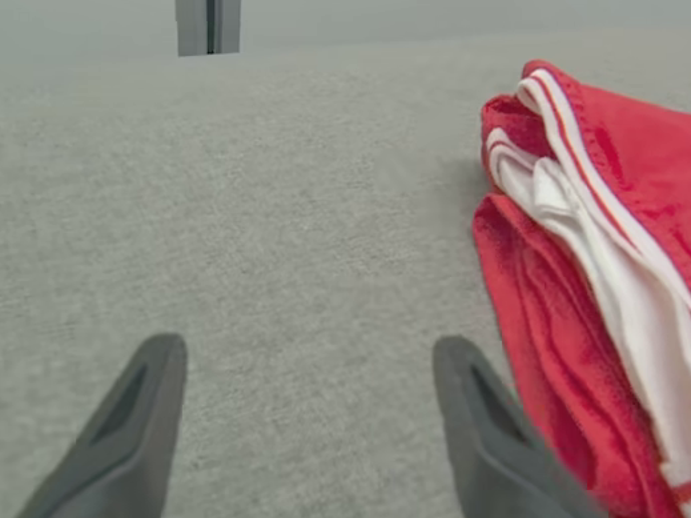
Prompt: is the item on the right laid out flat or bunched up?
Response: folded and bunched up

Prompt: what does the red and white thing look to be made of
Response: fabric

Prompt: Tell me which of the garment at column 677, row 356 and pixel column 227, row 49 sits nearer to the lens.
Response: the garment at column 677, row 356

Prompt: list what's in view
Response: red and white cloth item, grey surface, two gripper fingers, grey post-like piece at top

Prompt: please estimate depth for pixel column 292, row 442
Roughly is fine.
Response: ~14 cm

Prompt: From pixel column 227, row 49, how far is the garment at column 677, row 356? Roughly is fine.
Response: ~60 cm

